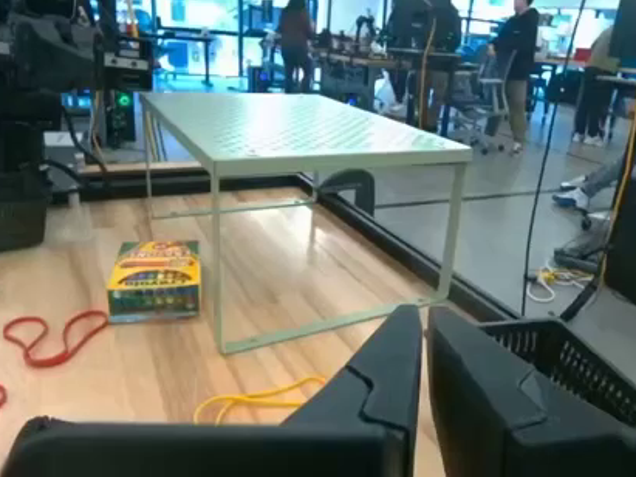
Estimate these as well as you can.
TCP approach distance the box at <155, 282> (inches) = 11
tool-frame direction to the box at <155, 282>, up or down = down
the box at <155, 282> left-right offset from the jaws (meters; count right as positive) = -0.21
